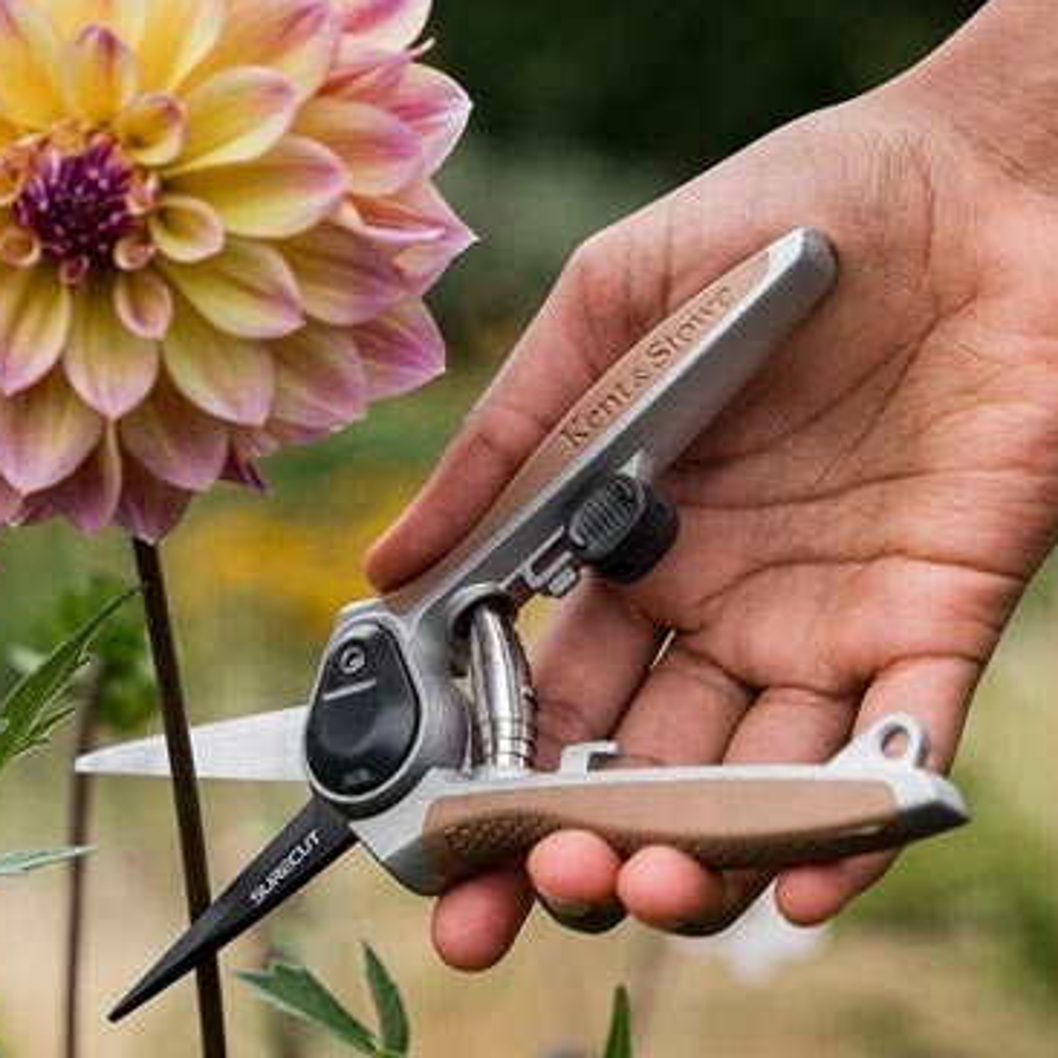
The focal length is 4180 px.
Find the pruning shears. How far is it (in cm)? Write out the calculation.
Pixel: (469, 680)
Opposite edges: (114, 1010), (833, 273)
Span in pixels = sqrt((833 - 114)^2 + (1010 - 273)^2) = 1030 px
Physical span: about 18.7 cm
Depth = focal length * physical span / span in pixels = 4180 * 18.7 / 1030 = 75.9 cm
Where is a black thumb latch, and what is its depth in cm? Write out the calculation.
Pixel: (622, 527)
Opposite edges: (568, 539), (677, 515)
Span in pixels = sqrt((677 - 568)^2 + (539 - 515)^2) = 112 px
Physical span: about 2.1 cm
Depth = focal length * physical span / span in pixels = 4180 * 2.1 / 112 = 78.4 cm
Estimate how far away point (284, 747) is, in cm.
77.9
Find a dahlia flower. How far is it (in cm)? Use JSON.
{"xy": [96, 180], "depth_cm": 66.7}
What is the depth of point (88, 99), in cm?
67.3
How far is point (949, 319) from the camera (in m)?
0.856
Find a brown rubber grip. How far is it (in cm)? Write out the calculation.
Pixel: (654, 822)
Opposite edges: (423, 828), (897, 816)
Span in pixels = sqrt((897 - 423)^2 + (828 - 816)^2) = 474 px
Physical span: about 8.0 cm
Depth = focal length * physical span / span in pixels = 4180 * 8.0 / 474 = 70.5 cm
